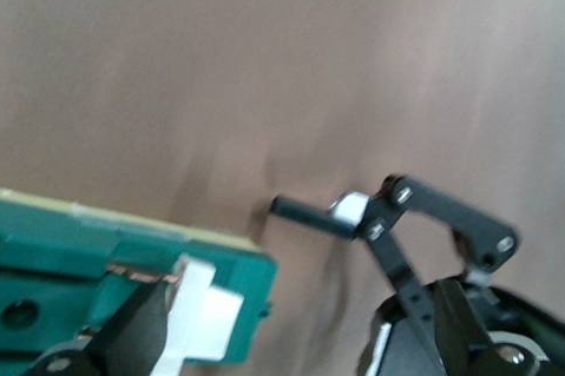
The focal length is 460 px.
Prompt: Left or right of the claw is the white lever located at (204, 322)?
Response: Left.

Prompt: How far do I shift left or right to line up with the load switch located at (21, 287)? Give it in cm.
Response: Left: 7.2 centimetres.

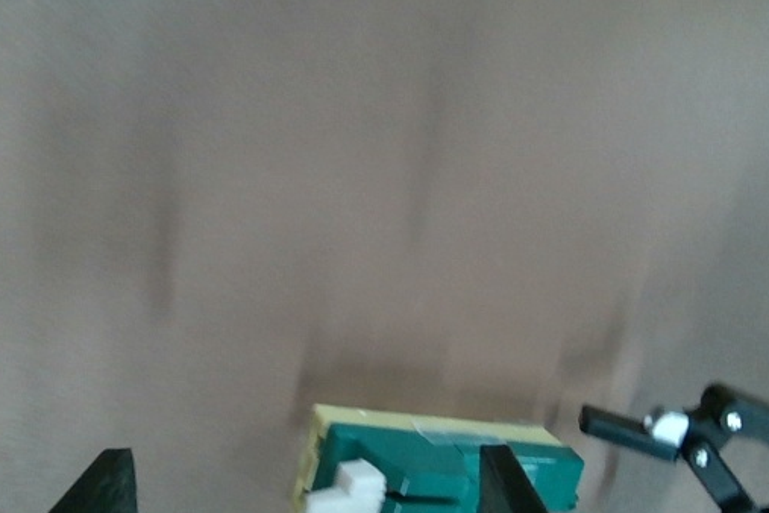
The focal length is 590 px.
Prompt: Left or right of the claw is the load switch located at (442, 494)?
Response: Right.

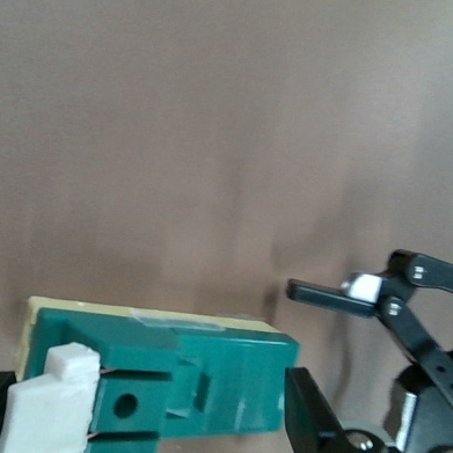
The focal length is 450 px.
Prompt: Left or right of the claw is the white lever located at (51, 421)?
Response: Left.

